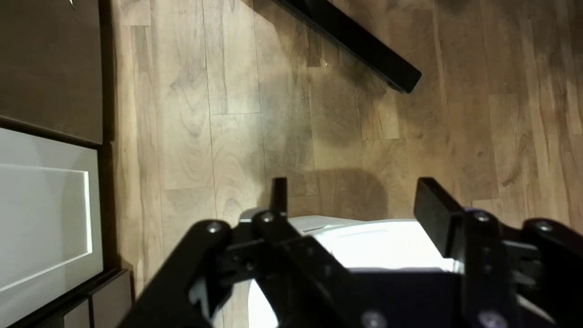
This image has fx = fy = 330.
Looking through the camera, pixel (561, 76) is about 1158 mm away.
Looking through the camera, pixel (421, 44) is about 1097 mm away.
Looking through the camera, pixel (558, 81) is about 1154 mm away.
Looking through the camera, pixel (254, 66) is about 1018 mm away.
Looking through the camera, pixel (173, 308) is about 80 mm away.
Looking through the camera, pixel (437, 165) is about 1071 mm away.
